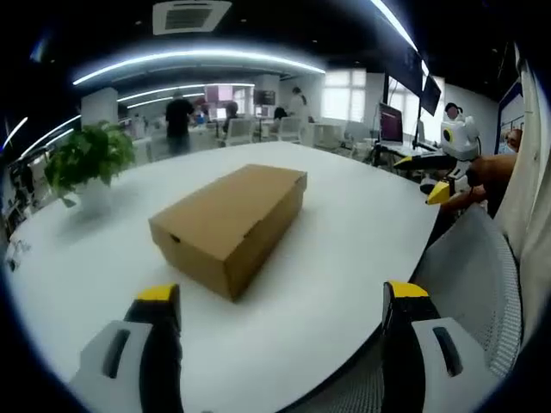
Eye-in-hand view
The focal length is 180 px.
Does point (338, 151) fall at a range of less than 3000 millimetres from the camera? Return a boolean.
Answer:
False
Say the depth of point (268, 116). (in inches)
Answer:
About 149.6 inches.
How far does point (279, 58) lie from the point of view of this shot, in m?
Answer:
About 3.793 metres.
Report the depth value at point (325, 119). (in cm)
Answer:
About 511.2 centimetres.
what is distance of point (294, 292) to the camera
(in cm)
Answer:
About 23.5 centimetres.
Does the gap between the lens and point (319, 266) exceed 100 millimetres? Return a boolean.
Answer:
True
